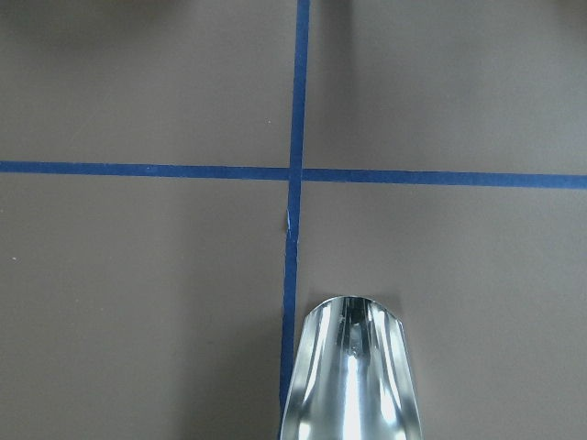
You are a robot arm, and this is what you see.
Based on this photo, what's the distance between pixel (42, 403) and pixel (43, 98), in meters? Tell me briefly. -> That's roughly 0.262 m.
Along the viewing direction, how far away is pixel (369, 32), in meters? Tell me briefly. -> Somewhere near 0.333 m.
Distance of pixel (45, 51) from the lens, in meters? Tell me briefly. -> About 0.366 m.
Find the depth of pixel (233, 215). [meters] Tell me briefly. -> Somewhere near 0.343 m.
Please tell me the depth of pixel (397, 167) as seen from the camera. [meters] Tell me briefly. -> That's 0.328 m.
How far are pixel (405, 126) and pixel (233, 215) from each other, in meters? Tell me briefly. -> Best guess: 0.153 m.
